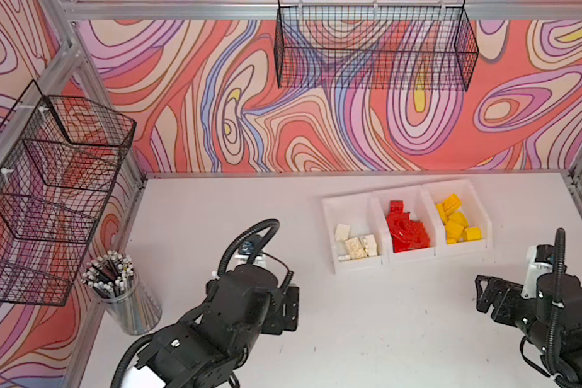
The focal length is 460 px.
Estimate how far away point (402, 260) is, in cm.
102.6
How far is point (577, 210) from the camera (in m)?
1.196
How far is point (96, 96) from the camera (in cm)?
106.2
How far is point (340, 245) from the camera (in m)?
1.087
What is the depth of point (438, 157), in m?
1.243
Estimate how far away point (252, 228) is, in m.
0.533
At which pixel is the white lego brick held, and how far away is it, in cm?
(354, 247), 106.8 cm
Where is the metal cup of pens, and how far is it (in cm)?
(111, 276), 85.4 cm
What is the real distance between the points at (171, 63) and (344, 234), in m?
0.553
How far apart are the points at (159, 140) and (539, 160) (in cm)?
102.7
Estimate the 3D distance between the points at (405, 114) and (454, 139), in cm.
15.7
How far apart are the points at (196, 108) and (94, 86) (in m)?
0.224
